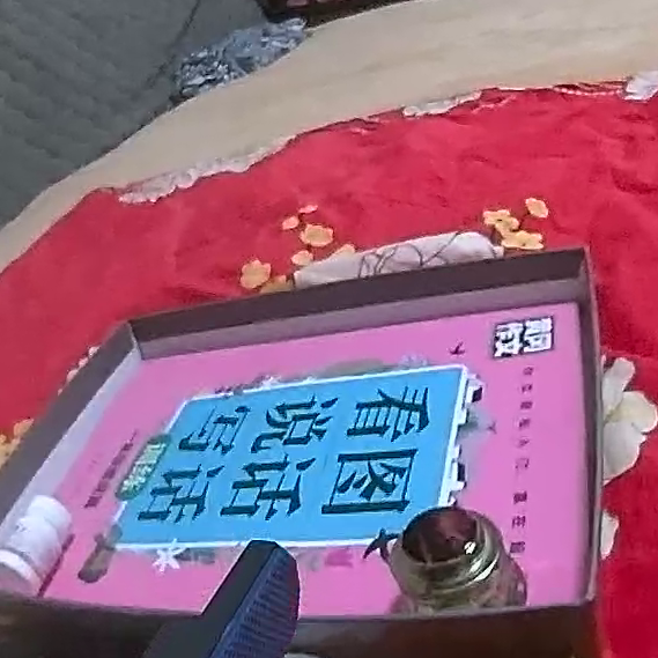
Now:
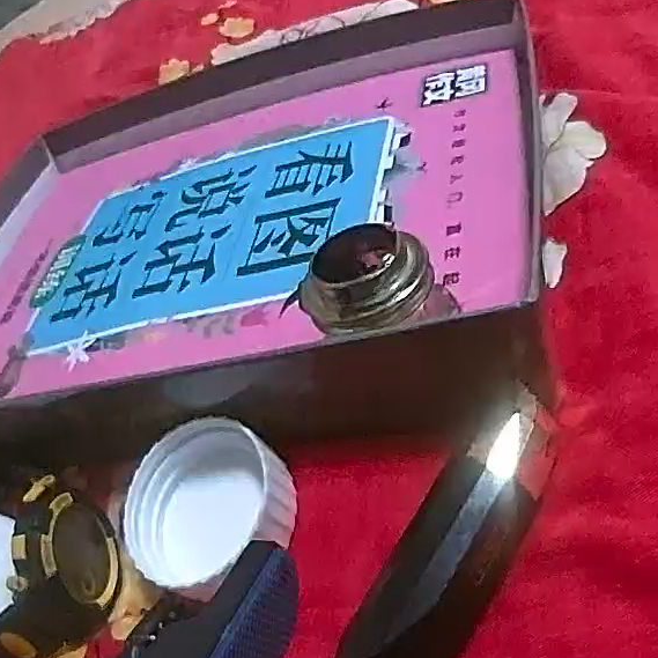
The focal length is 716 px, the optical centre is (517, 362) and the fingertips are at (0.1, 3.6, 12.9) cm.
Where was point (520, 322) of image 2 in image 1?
[579, 612]
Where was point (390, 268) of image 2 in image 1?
[470, 555]
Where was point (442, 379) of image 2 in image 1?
[507, 646]
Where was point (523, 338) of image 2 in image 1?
[579, 623]
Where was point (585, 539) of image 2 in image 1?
out of view
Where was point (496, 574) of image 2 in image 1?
out of view
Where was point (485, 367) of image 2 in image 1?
[545, 641]
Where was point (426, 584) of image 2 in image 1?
out of view
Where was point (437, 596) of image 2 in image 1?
out of view
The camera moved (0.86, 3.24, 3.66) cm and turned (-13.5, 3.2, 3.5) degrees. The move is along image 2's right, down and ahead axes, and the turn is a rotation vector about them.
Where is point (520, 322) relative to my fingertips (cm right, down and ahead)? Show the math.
Same point in image 1: (579, 612)
Lens distortion: too large to triangulate
Estimated depth ≈ 16.7 cm
Right of the camera = (x − centre x) × depth / focal length = (520 − 517) × 16.7 / 716 = 0.1 cm
Down from the camera = (y − centre y) × depth / focal length = (322 − 362) × 16.7 / 716 = -0.9 cm
From the fingertips = (right, down, depth) − fingertips = (0.1, -0.9, 16.7) − (0.1, 3.6, 12.9) = (0.0, -4.5, 3.8) cm
Between the fingers? no
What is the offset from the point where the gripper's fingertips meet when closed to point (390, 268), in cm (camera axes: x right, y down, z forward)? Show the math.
Same point in image 1: (470, 555)
Lens distortion: small
With the camera's turn undone = (470, 555) rotated by (13.5, -3.2, -3.5) degrees = (438, 386)
Shift in y = 386 − 268 = 118 px
Pixels from centre = 386 − 362 = 24 px
Depth = (focal length × move down − pixels from centre × move ahead) / shift = (716 × 3.24 − 24 × 3.66) / 118 = (2319.84 − 87.84) / 118 = 2232 / 118 = 18.9 cm
Right of the camera = (x − centre x) × depth / focal length = (390 − 517) × 18.9 / 716 = -3.4 cm
Down from the camera = (y − centre y) × depth / focal length = (268 − 362) × 18.9 / 716 = -2.5 cm
From the fingertips = (right, down, depth) − fingertips = (-3.4, -2.5, 18.9) − (0.1, 3.6, 12.9) = (-3.5, -6.1, 6.0) cm
Between the fingers? no
